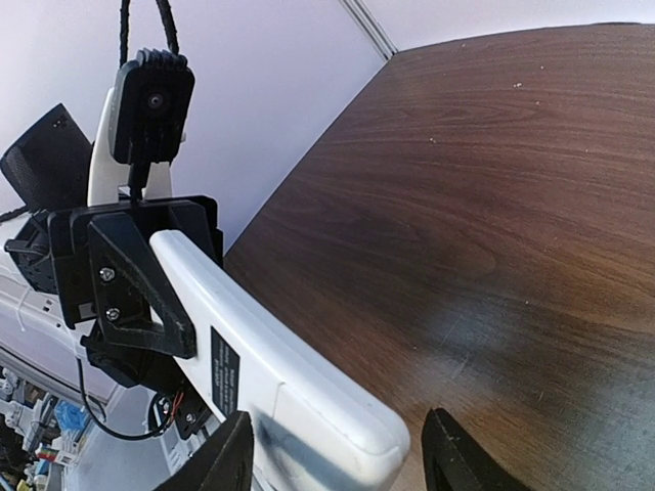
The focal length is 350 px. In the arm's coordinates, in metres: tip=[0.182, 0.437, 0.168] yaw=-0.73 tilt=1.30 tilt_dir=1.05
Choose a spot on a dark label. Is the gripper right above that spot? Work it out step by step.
Dark label: at (226, 360)
Spot straight below the gripper: (338, 429)
Gap right in the picture ≈ -0.022 m
Gap up in the picture ≈ 0.018 m
Picture right, in the arm's axes = (cos(yaw), sin(yaw)) = (cos(-0.73), sin(-0.73)) = (0.745, -0.667)
Picture up, in the arm's axes = (-sin(yaw), cos(yaw)) = (0.667, 0.745)
Move = gap right · picture right + gap up · picture up = -0.022 · (0.745, -0.667) + 0.018 · (0.667, 0.745) = (-0.004, 0.028) m
Goal = tip + move = (0.182, 0.437) + (-0.004, 0.028) = (0.178, 0.465) m
Distance to move = √((-0.004)² + 0.028²) = 0.028 m
Lined up (within 0.02 m)? 0.028 ≥ 0.02, so no
